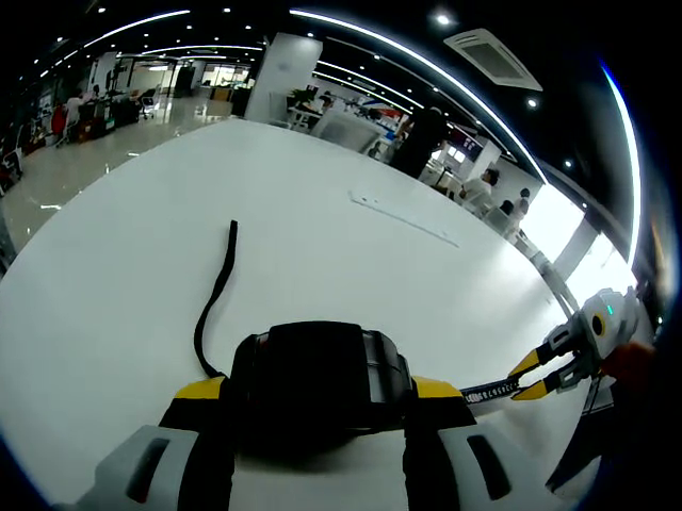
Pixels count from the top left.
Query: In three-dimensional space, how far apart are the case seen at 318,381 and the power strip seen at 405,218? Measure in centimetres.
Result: Estimated: 41.0 centimetres.
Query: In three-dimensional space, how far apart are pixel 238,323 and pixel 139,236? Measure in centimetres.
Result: Estimated: 15.2 centimetres.
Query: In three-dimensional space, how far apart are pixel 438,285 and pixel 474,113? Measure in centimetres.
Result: Estimated: 593.7 centimetres.
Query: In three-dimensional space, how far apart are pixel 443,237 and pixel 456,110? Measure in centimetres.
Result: Estimated: 600.6 centimetres.
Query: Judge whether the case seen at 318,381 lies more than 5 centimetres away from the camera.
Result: Yes.
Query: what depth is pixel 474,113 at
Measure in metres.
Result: About 3.504 metres from the camera.
